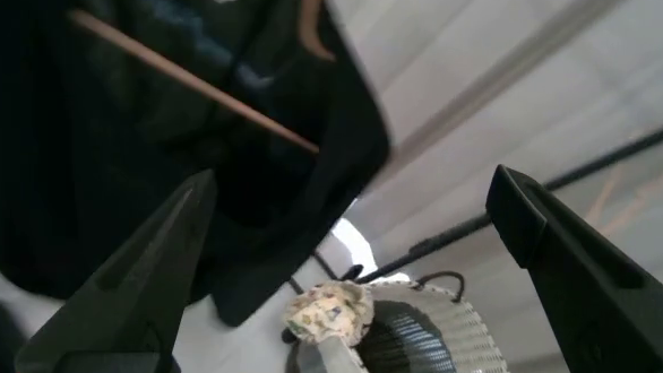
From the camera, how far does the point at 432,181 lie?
114.7cm

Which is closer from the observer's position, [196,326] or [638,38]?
[638,38]

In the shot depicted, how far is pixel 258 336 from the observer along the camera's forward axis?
1045mm

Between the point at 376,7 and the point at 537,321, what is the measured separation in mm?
1024

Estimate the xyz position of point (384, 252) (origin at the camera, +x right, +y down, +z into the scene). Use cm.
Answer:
(18.9, 24.3, 133.9)

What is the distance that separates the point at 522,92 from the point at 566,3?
0.683ft

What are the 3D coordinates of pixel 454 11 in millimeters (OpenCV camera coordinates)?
(305, -437, 908)

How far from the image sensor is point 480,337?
928 mm

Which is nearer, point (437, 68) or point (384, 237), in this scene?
point (437, 68)

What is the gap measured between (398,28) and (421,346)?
0.904 m

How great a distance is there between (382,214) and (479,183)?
362mm

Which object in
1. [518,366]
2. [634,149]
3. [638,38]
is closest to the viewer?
[634,149]

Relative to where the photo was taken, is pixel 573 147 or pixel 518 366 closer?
pixel 573 147

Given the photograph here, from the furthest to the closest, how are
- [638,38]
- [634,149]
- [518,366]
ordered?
[518,366]
[638,38]
[634,149]

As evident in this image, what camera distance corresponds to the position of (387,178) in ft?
4.071

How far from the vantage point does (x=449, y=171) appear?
3.617ft

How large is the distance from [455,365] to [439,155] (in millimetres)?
595

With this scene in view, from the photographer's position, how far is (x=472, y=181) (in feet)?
3.498

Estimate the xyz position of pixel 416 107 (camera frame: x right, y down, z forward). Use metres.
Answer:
(0.249, -0.232, 1.080)

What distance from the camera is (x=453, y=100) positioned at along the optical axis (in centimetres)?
102.1

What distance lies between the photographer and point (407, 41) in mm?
1004

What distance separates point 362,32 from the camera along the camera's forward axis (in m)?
1.066

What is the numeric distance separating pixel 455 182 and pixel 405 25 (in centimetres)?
47.2
